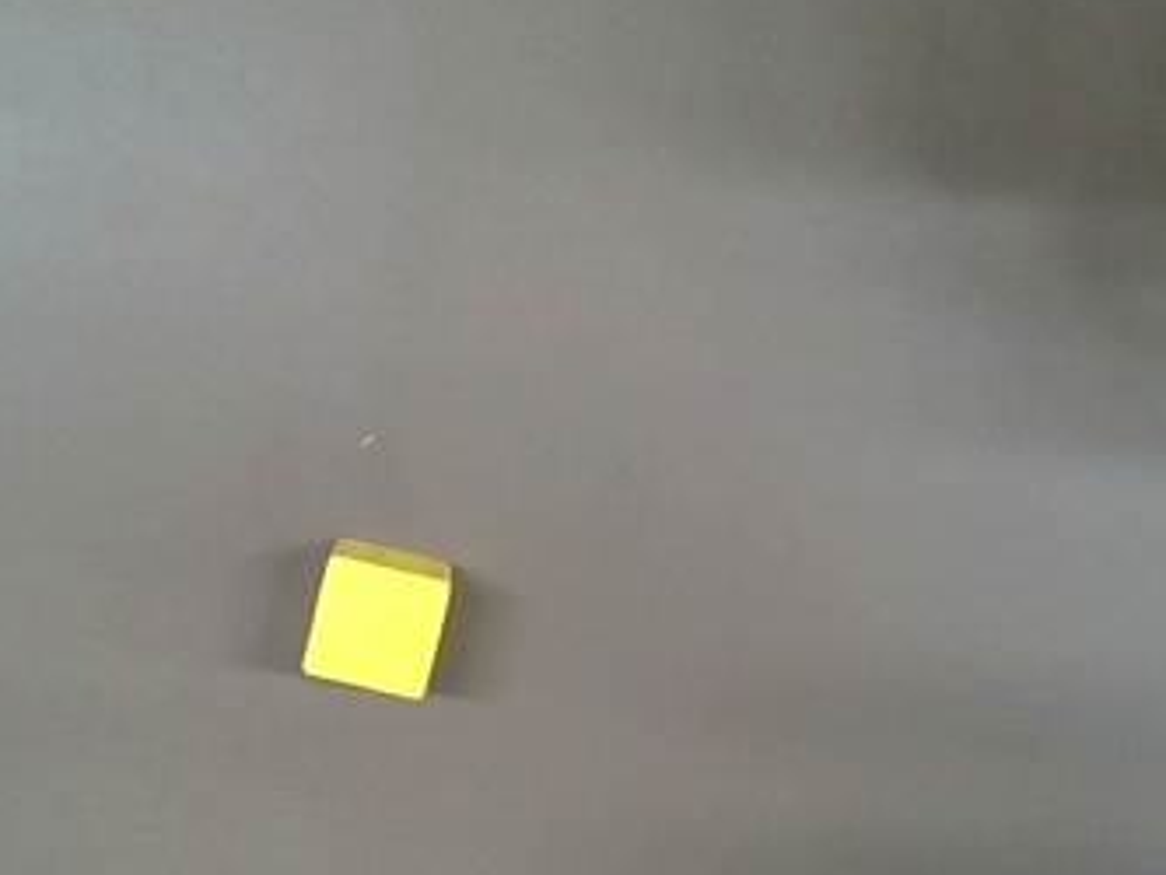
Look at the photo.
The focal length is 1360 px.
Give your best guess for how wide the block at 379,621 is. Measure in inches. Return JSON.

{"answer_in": 2.1}

